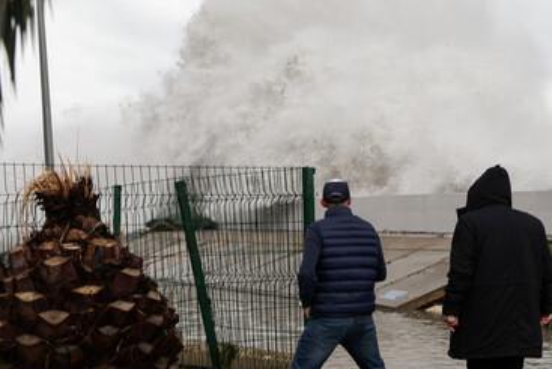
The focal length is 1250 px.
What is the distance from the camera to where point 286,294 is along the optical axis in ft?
29.0

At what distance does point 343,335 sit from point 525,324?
3.66 feet

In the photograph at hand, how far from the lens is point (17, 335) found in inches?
205

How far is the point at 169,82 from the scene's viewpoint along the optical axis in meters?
67.9

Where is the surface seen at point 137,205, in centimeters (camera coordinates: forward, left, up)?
(923, 101, -15)

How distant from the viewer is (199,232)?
885 cm

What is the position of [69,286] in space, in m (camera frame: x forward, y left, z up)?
(5.29, 0.86, -0.43)

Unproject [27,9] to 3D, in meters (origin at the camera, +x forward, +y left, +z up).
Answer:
(2.88, 0.56, 0.40)

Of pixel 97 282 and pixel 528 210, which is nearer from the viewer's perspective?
pixel 97 282

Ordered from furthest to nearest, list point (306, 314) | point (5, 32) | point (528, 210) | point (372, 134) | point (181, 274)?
point (372, 134)
point (528, 210)
point (181, 274)
point (306, 314)
point (5, 32)

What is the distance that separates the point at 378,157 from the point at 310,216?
46.4m

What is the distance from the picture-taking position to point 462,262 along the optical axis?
7294 millimetres

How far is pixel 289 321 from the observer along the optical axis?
8781 millimetres

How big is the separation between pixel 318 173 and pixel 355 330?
48276 millimetres

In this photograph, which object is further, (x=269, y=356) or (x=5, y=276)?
(x=269, y=356)

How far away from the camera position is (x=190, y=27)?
223 ft

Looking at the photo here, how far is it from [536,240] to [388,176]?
4687 centimetres

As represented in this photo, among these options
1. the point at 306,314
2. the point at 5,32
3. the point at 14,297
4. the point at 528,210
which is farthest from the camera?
the point at 528,210

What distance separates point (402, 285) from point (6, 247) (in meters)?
15.9

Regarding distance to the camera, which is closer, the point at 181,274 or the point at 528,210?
the point at 181,274

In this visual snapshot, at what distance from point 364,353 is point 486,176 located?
132cm

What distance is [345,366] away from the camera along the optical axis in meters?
13.7

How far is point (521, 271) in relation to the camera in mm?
7292
